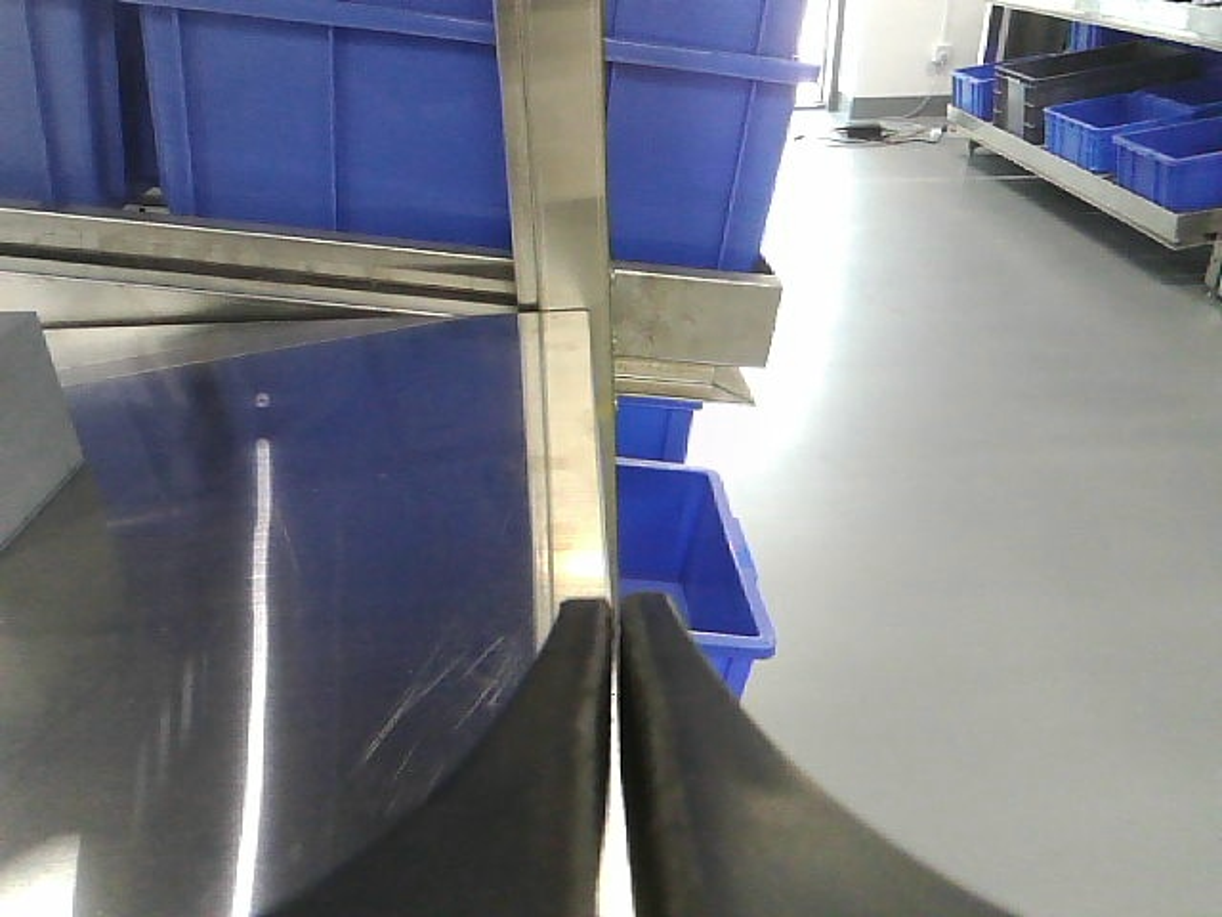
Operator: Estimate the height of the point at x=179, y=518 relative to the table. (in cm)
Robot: Approximately 0.0 centimeters.
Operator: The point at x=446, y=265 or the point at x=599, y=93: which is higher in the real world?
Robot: The point at x=599, y=93.
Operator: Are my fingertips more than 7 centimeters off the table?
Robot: Yes.
